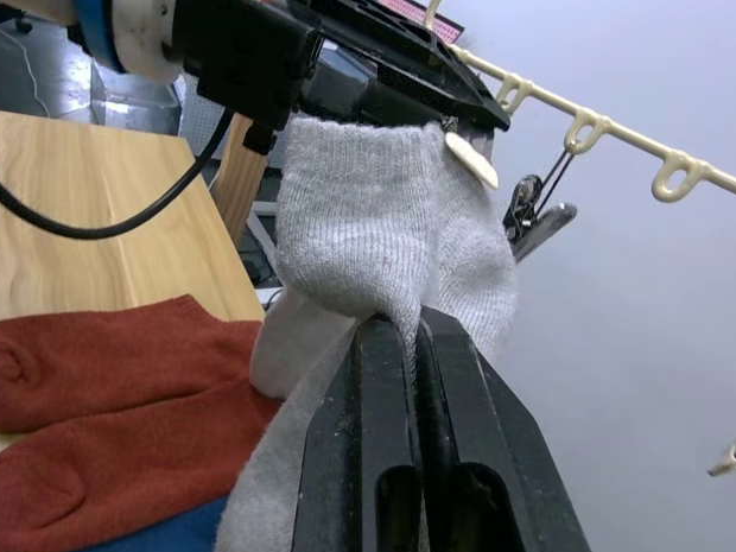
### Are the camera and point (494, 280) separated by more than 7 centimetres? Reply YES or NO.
YES

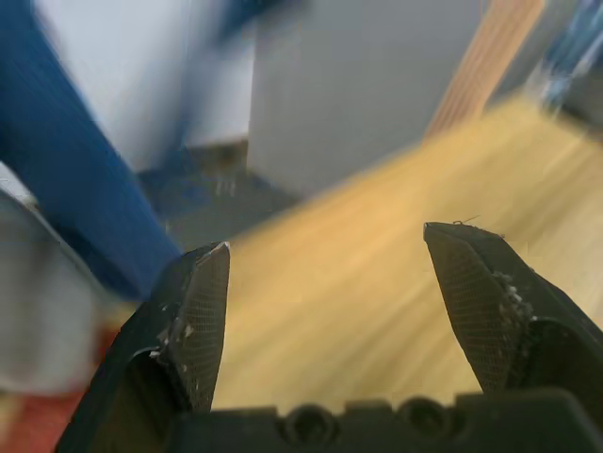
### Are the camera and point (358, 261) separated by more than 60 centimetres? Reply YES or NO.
NO

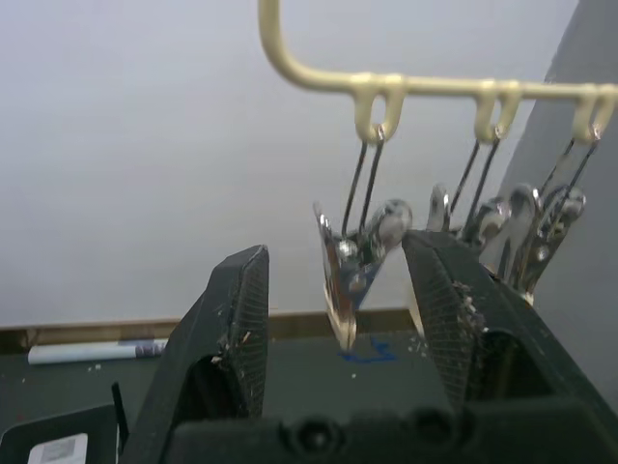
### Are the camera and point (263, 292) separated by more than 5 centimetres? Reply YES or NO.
YES

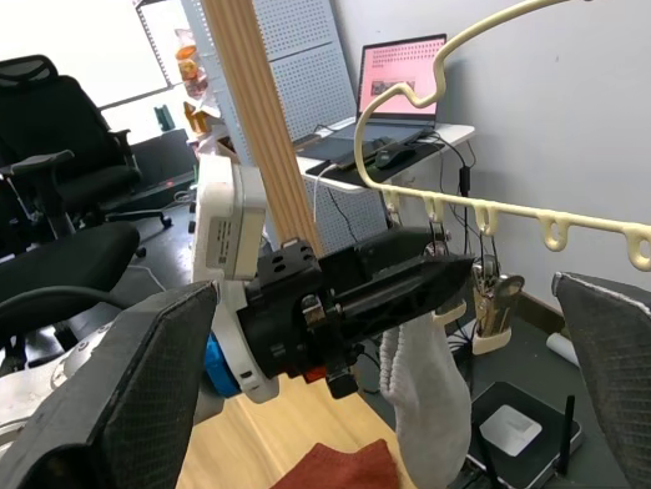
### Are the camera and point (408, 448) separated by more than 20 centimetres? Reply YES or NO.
YES

